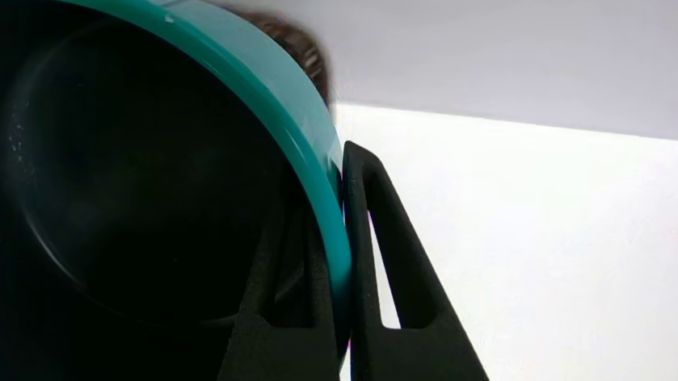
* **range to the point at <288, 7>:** 31.9 centimeters.
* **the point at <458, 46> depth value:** 34.5 centimeters.
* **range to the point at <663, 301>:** 39.6 centimeters.
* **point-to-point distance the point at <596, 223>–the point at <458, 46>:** 17.2 centimeters.
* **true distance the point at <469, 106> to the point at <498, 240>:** 10.3 centimeters.
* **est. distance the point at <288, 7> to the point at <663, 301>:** 33.0 centimeters.
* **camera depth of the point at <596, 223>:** 40.6 centimeters.
